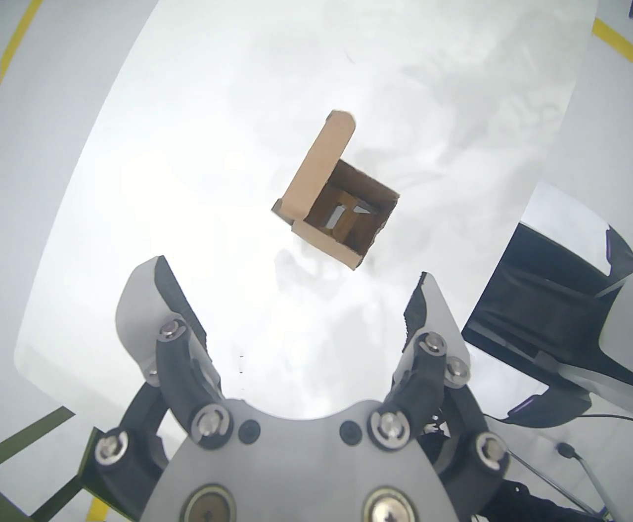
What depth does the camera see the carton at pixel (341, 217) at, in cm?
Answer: 30.5cm
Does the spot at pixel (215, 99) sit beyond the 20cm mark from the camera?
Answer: Yes
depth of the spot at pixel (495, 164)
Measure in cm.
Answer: 30.2cm
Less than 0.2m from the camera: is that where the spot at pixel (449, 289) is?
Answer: No
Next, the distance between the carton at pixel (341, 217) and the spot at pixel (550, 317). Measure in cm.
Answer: 63.2cm
